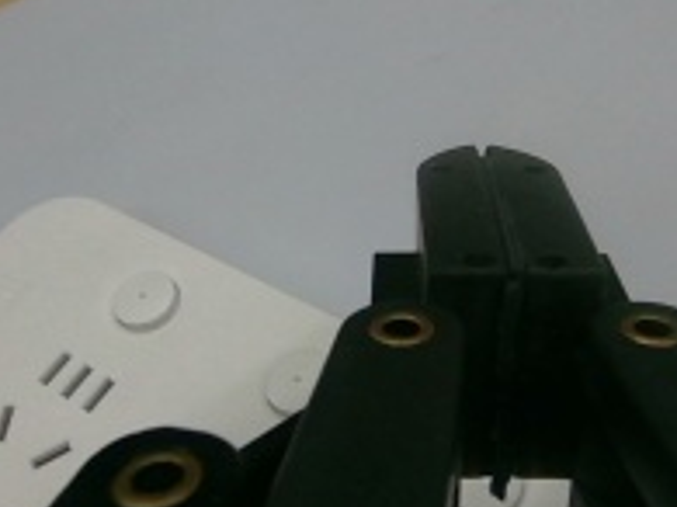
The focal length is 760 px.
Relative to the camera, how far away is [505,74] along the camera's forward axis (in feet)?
0.800

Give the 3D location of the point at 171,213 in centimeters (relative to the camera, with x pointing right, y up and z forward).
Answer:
(-4.9, 1.2, 23.1)

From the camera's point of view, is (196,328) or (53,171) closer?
(196,328)

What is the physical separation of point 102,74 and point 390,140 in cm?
10.9

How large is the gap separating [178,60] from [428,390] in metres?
0.228

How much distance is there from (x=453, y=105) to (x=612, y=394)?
0.594 ft

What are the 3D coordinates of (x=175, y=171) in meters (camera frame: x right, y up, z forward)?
(-0.050, 0.025, 0.241)

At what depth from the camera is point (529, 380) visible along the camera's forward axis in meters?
0.083

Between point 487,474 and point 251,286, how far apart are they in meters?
0.095

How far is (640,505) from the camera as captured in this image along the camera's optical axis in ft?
0.220

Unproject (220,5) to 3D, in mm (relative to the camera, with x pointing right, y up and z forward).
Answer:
(-43, 92, 286)

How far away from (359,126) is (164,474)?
18.6cm

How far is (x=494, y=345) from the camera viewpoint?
0.083 metres

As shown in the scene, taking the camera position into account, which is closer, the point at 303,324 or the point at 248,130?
the point at 303,324

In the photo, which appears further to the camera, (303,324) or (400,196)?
(400,196)

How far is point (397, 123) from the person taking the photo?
238 millimetres

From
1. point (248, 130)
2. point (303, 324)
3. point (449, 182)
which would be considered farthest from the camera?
point (248, 130)

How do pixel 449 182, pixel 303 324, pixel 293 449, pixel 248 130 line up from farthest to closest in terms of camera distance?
pixel 248 130 → pixel 303 324 → pixel 449 182 → pixel 293 449

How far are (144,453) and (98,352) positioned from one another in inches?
4.33

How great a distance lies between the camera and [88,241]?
0.618 ft

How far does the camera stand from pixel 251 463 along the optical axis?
69 mm

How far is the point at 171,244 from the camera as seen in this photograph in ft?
0.602

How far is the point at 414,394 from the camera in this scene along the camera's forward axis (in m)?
0.066
